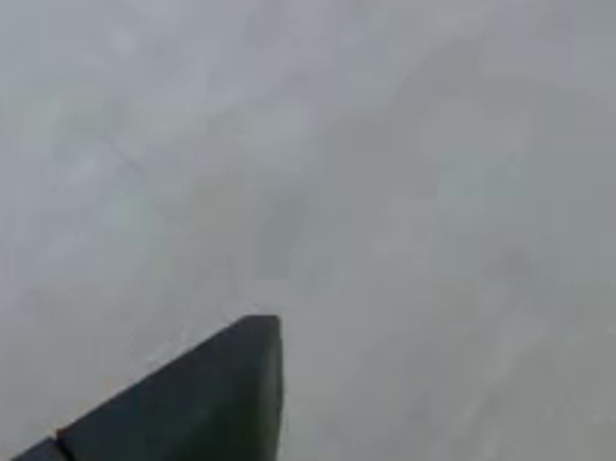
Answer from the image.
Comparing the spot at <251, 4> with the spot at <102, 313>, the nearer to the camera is the spot at <102, 313>.
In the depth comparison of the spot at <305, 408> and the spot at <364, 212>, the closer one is the spot at <305, 408>.
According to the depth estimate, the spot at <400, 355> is 0.269 m from the camera.
